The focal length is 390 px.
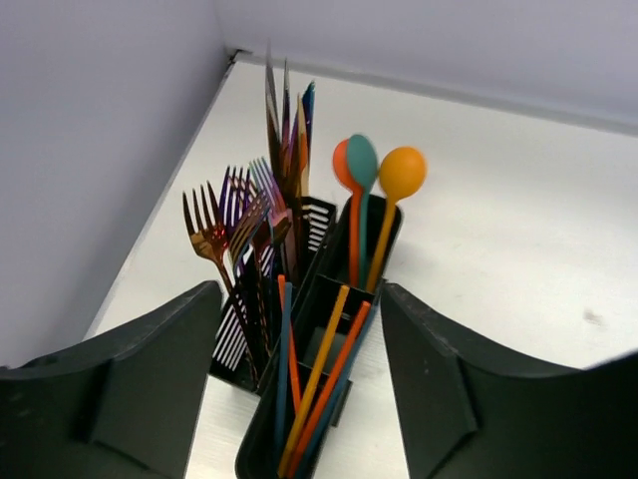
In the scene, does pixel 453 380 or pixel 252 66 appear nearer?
pixel 453 380

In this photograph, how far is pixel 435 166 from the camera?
1.540 ft

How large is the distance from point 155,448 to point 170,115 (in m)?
0.495

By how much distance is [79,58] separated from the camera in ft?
1.165

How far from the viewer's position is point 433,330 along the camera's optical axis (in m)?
0.094

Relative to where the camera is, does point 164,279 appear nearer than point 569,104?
Yes

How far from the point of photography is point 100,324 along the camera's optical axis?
39.4 cm

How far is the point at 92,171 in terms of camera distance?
40.3cm

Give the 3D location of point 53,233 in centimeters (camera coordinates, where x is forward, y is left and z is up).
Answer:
(37.5, 25.5, 1.2)

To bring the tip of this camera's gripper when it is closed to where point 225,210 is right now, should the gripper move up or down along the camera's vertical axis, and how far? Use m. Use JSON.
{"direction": "up", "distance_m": 0.040}

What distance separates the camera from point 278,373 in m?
0.275

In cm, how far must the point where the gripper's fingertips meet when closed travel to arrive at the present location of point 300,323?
15.3

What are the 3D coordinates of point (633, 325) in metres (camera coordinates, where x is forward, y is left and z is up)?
(0.378, -0.313, -0.079)

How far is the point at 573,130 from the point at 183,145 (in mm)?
516

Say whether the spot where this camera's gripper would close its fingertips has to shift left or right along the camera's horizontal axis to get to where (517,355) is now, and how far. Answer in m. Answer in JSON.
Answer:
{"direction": "right", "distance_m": 0.047}

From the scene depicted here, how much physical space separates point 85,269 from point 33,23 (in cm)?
23.7

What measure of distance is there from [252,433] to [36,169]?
293 millimetres

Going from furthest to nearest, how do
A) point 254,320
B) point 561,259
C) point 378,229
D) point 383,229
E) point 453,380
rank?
point 561,259 → point 378,229 → point 383,229 → point 254,320 → point 453,380

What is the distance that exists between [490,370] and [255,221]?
19.5cm

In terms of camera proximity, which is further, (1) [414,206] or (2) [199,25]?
(2) [199,25]

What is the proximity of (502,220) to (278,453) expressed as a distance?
13.12 inches

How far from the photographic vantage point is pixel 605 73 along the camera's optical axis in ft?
1.529

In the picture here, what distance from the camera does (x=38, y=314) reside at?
1.247 ft

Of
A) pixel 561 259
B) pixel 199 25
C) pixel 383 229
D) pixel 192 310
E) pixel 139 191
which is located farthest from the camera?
pixel 199 25

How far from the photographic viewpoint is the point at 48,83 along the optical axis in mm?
332

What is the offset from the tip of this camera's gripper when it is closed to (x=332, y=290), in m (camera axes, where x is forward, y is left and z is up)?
(0.172, -0.020, -0.021)

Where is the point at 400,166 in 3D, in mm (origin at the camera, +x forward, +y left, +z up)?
(308, -67, 63)
